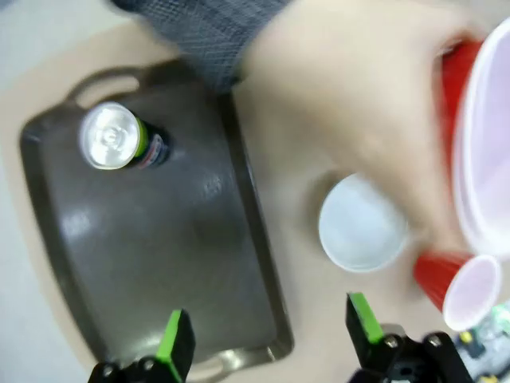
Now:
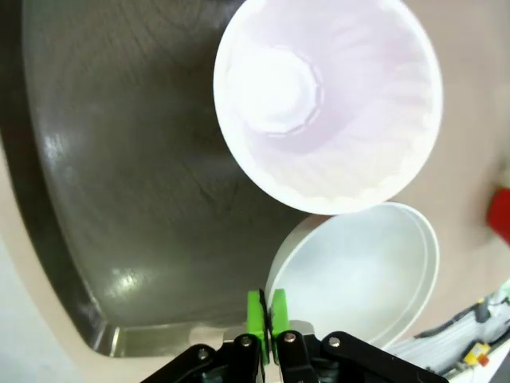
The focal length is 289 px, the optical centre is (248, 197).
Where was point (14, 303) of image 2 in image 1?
[44, 347]
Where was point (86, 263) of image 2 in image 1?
[85, 321]
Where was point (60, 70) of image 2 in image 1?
[54, 212]
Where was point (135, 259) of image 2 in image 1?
[112, 319]
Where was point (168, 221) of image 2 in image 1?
[127, 296]
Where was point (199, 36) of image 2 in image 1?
[123, 188]
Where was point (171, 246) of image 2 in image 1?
[132, 311]
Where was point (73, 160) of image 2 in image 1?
[70, 263]
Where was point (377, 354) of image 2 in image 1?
on the gripper
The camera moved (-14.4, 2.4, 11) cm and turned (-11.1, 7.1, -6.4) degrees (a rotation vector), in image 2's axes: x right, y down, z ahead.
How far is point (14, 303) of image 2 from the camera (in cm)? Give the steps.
In image 1: (44, 347)
Lens distortion: too large to triangulate
Depth by eye ~ 21.0 cm
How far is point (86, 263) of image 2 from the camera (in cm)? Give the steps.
In image 1: (85, 321)
Lens distortion: too large to triangulate
Depth by eye ~ 21.6 cm
